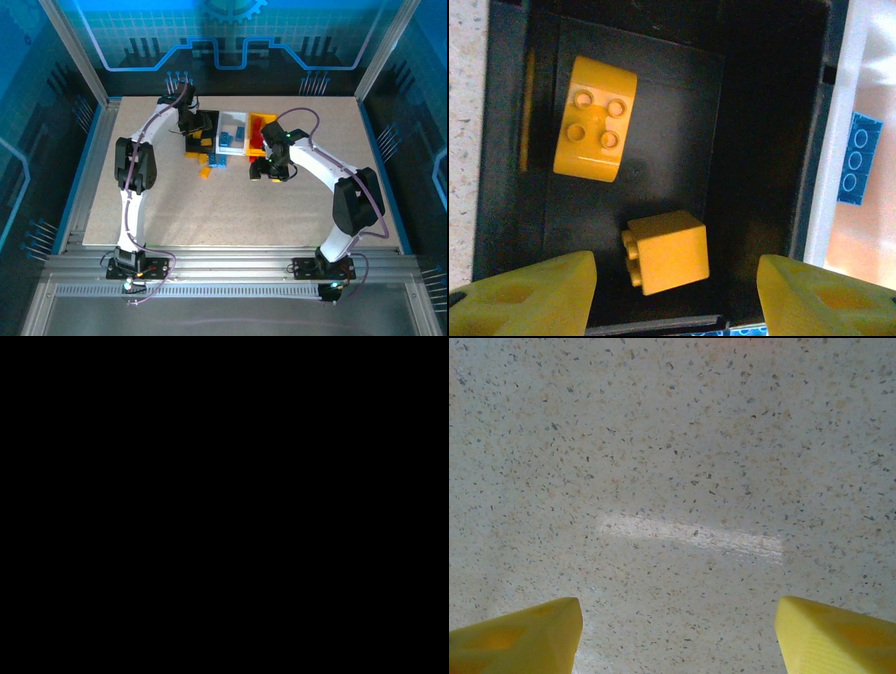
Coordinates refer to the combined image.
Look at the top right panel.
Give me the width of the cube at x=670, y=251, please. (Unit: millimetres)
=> 47 mm
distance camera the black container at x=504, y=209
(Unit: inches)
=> 3.3 in
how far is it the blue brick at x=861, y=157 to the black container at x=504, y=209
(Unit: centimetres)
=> 21.8 cm
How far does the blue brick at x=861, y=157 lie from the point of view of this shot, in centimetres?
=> 19.3 cm
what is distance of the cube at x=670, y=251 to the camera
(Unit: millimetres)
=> 143 mm
